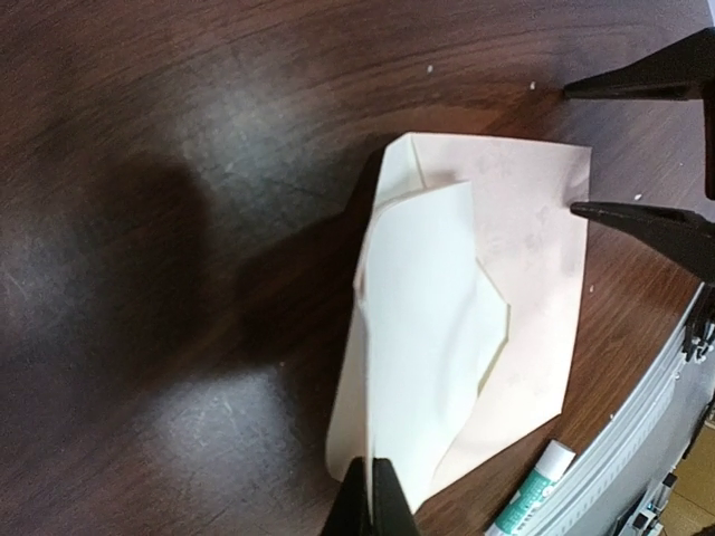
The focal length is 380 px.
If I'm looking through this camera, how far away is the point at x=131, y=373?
Estimated at 3.9 inches.

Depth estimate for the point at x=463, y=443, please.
That's 6.7 inches.

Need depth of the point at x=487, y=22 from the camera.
I'd estimate 4.8 inches.

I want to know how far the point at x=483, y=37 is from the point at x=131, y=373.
Roughly 6.9 inches in a straight line.

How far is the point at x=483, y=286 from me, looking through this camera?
Somewhere near 5.8 inches.

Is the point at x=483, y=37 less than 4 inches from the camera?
no

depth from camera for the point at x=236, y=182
Its depth is about 4.0 inches.

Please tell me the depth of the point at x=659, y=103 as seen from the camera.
Roughly 7.8 inches from the viewpoint.

